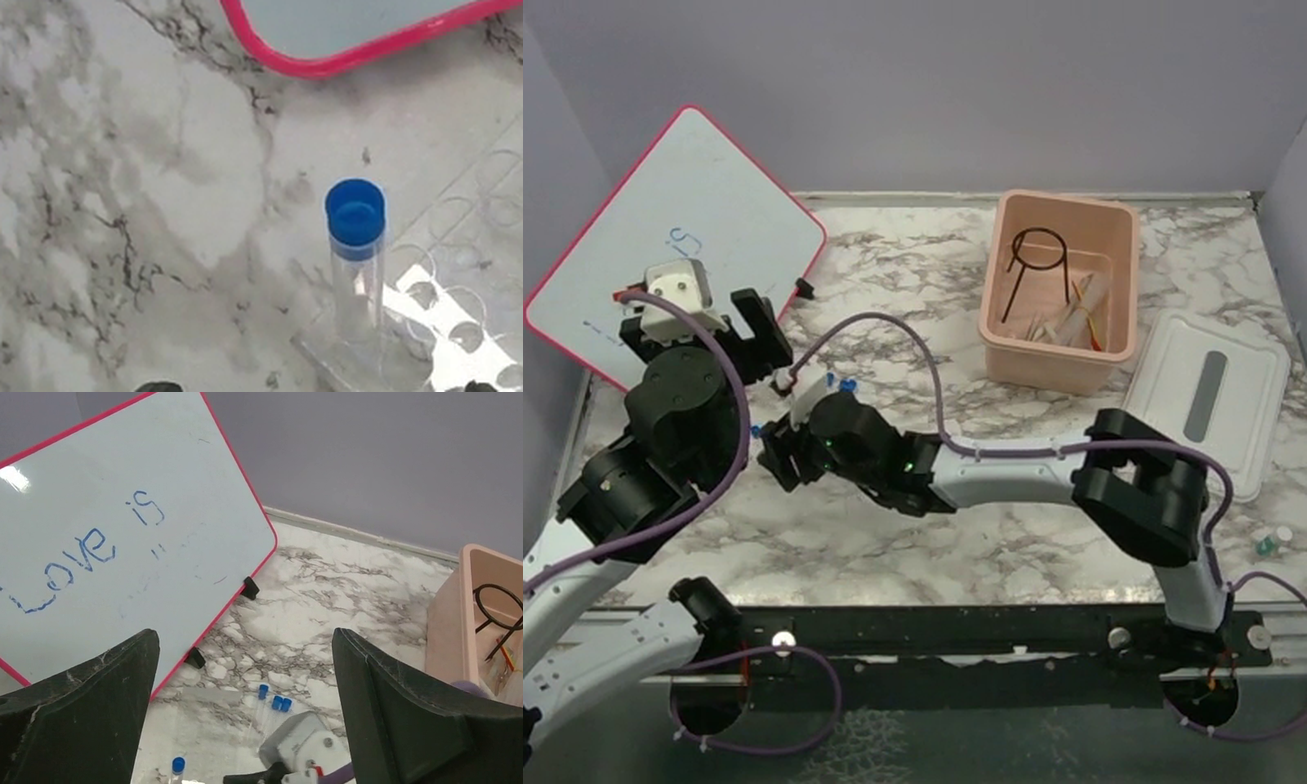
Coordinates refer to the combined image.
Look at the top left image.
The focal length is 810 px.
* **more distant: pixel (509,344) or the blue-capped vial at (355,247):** pixel (509,344)
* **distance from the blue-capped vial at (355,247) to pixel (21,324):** 16.0cm
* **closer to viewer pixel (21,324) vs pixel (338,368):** pixel (338,368)
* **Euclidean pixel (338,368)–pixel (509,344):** 5.2cm
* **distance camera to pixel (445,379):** 23.4cm
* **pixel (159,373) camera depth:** 26.5cm
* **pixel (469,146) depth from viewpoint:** 26.3cm
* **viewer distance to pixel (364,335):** 24.3cm
